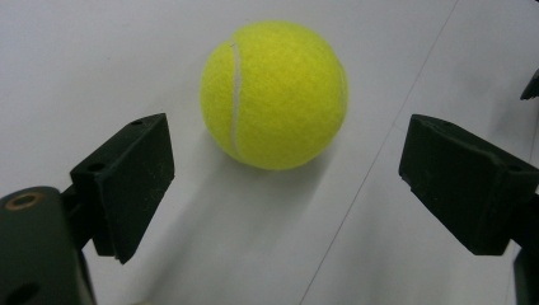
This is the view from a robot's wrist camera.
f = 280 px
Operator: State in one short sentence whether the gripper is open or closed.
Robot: The gripper is open.
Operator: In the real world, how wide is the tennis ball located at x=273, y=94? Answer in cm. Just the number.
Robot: 5.9
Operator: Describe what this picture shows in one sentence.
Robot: A bright yellow tennis ball rests on a white surface between the two black fingers of a gripper.
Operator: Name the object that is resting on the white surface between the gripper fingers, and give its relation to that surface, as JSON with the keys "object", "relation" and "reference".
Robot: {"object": "tennis ball", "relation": "on", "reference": "white surface"}
